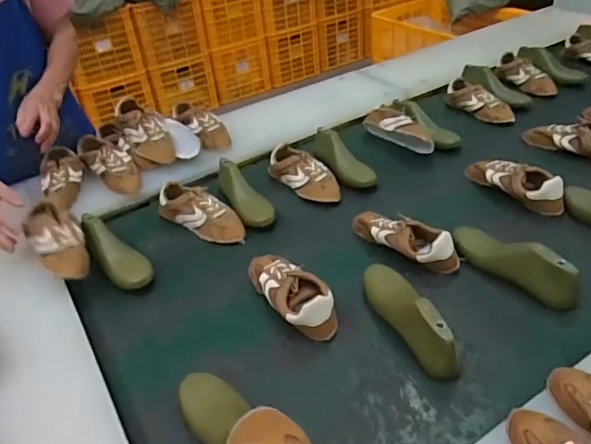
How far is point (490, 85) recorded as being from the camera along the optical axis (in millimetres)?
1415

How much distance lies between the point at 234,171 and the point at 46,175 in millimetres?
436

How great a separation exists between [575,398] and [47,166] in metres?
1.142

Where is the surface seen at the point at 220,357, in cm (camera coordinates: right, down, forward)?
(-12.2, 22.0, 83.2)

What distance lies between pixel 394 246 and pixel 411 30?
1.602 m

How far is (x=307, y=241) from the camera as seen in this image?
3.375 ft

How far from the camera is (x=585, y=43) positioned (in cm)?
163.5

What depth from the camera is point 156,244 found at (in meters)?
1.058

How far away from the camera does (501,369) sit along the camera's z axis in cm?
75.5

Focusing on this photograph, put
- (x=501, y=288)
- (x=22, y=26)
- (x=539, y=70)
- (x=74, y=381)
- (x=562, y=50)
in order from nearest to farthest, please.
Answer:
(x=74, y=381) < (x=501, y=288) < (x=22, y=26) < (x=539, y=70) < (x=562, y=50)

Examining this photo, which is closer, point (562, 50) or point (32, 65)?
point (32, 65)

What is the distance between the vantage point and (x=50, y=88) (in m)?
1.123

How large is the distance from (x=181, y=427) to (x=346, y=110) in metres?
0.987

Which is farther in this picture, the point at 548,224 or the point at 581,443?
the point at 548,224

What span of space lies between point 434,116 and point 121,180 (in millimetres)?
850

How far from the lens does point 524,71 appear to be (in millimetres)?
1502

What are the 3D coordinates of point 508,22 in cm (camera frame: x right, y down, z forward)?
(78.4, -73.1, 186.2)

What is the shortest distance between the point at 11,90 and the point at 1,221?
14.28 inches

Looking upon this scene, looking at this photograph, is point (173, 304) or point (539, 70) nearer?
point (173, 304)

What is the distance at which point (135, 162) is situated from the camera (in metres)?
1.224

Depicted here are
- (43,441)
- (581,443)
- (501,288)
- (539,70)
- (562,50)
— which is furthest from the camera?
(562,50)

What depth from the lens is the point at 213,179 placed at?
49.22 inches

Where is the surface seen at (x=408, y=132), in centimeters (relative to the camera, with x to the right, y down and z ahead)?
(27.4, -21.6, 122.8)
